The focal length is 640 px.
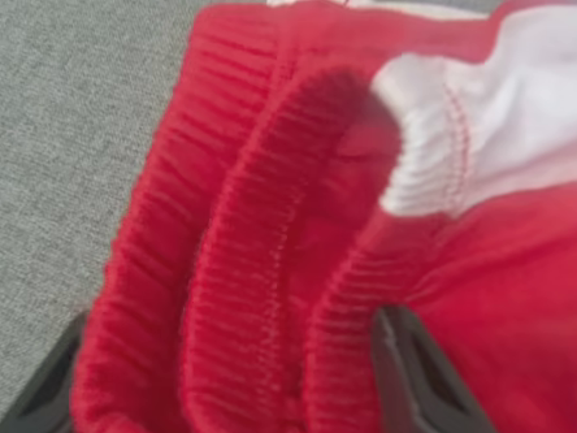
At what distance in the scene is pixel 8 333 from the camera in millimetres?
154

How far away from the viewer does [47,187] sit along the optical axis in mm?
172

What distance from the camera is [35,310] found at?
155 mm

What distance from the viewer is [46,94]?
189mm

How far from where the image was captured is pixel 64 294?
0.511 ft

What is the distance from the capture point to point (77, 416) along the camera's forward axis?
0.08 metres

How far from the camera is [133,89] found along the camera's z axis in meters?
0.18
